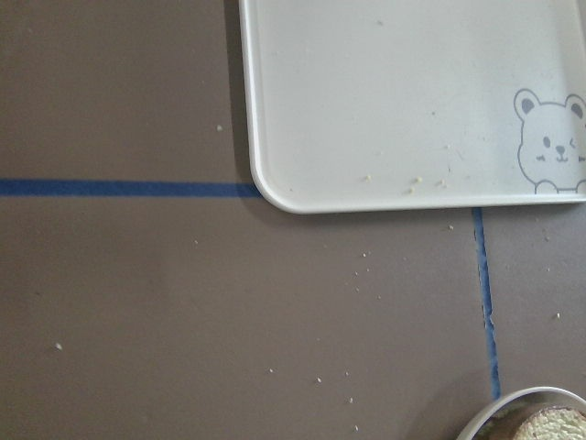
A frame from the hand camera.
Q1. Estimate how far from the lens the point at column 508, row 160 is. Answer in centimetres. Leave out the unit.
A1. 32.0

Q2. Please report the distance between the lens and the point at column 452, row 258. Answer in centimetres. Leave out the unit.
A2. 29.7

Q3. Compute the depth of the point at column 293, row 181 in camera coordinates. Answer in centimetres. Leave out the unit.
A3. 25.1

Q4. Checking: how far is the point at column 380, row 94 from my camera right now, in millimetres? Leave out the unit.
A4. 273

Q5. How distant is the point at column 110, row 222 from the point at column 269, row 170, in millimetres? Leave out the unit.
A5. 90

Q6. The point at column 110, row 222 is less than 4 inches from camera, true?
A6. No.

